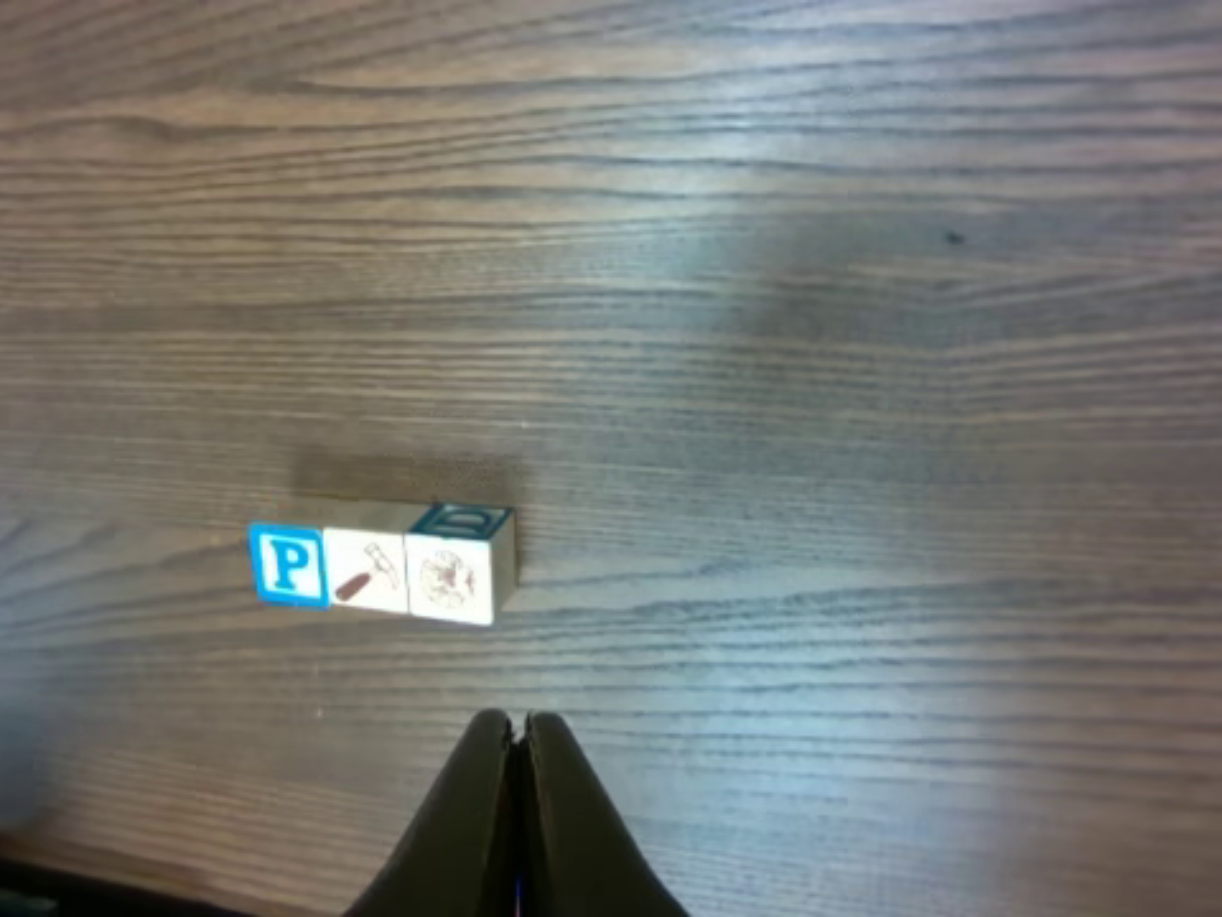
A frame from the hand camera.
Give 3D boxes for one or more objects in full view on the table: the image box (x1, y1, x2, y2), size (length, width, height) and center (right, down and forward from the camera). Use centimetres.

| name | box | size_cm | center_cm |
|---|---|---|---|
| wooden alphabet block | [405, 504, 517, 624] | [3.2, 3.1, 3.0] | [-4.9, 3.5, 28.3] |

